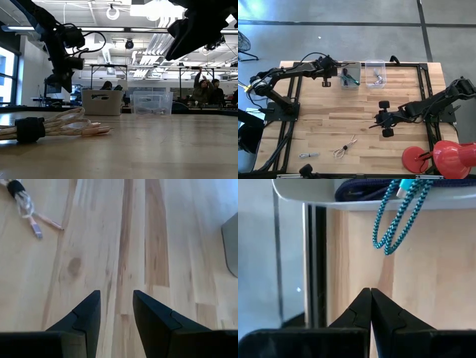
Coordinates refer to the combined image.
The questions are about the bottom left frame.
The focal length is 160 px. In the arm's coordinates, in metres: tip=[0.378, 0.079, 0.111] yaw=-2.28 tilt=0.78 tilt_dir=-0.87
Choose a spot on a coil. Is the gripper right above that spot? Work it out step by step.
Coil: at (23, 201)
Where the gripper would land: (98, 316)
Error right in the picture ≈ -0.120 m
Error up in the picture ≈ 0.159 m
Picture right, in the arm's axes = (cos(yaw), sin(yaw)) = (cos(-2.28), sin(-2.28)) = (-0.651, -0.759)
Picture up, in the arm's axes = (-sin(yaw), cos(yaw)) = (0.759, -0.651)
Move = error right × picture right + error up × picture up = -0.120 × (-0.651, -0.759) + 0.159 × (0.759, -0.651) = (0.199, -0.012) m
Goal = tip + move = (0.378, 0.079) + (0.199, -0.012) = (0.577, 0.067) m
Distance to move = √(0.199² + (-0.012)²) = 0.199 m
Lined up (within 0.02 m)? 0.199 ≥ 0.02, so no
